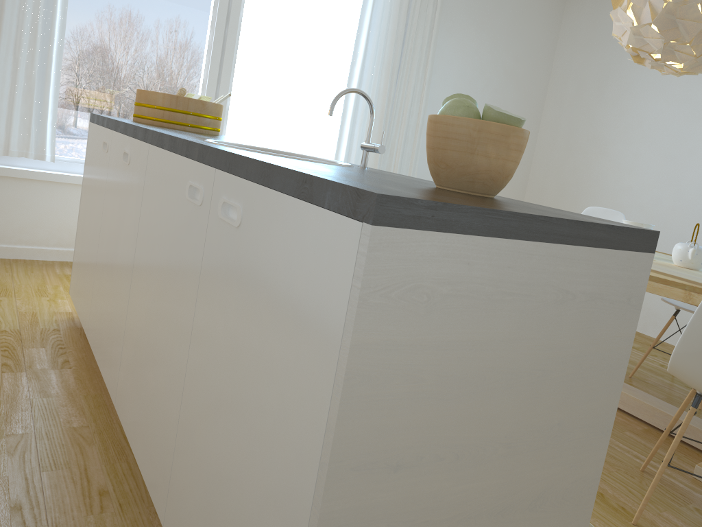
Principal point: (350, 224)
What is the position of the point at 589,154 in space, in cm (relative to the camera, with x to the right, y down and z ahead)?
(203, -61, 518)

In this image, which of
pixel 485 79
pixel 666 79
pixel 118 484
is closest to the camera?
pixel 118 484

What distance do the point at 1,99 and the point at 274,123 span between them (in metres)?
1.74

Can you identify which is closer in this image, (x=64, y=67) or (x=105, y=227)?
(x=105, y=227)

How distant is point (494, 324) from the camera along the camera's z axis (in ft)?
2.93

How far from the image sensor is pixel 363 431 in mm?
805

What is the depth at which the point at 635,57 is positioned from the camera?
2.85 meters

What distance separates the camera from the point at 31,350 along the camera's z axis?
7.86 feet

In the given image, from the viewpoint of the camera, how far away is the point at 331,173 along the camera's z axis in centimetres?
105

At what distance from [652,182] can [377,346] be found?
4.53 metres

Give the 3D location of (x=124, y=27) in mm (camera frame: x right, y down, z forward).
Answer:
(-1413, -1234, 3784)

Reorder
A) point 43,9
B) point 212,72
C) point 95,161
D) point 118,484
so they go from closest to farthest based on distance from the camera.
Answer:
point 118,484 < point 95,161 < point 43,9 < point 212,72

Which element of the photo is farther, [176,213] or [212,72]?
[212,72]

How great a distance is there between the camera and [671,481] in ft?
7.36

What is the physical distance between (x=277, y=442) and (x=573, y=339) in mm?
502

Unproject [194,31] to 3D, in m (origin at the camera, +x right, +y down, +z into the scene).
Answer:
(-1.03, -1.28, 4.00)

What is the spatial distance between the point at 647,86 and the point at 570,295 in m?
4.45

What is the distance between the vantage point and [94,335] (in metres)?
2.23

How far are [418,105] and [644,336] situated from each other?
2463mm

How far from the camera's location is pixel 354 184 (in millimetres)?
831

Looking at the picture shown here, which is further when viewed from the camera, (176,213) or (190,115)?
(190,115)

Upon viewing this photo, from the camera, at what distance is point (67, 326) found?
2.71 metres

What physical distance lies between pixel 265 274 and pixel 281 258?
6 centimetres
